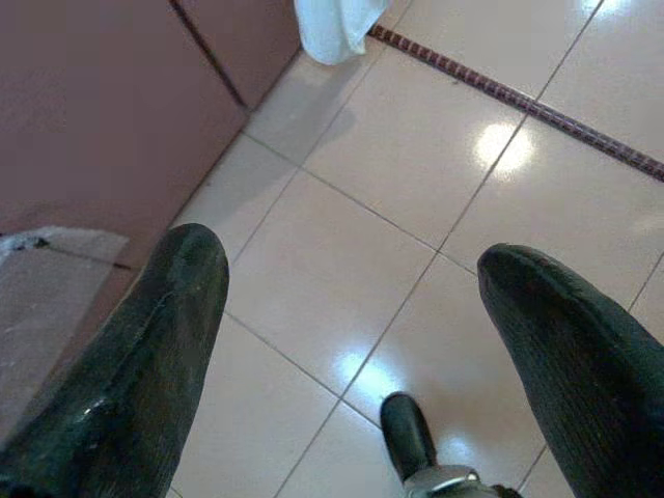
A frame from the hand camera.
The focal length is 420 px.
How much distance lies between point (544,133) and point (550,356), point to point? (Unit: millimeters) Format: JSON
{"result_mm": 769}
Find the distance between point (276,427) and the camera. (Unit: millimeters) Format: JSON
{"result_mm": 693}
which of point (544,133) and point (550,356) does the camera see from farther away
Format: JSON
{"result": "point (544,133)"}
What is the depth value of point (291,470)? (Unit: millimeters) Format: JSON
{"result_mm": 678}
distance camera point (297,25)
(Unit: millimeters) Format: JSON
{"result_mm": 747}
